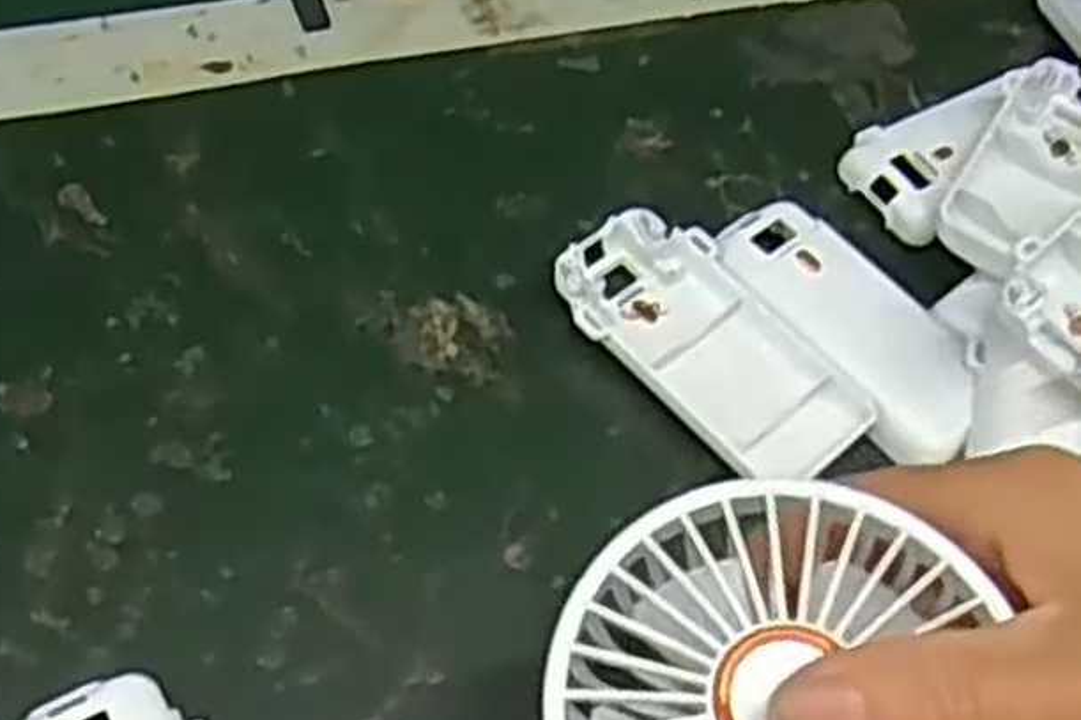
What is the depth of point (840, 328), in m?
0.390
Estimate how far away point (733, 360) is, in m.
0.380
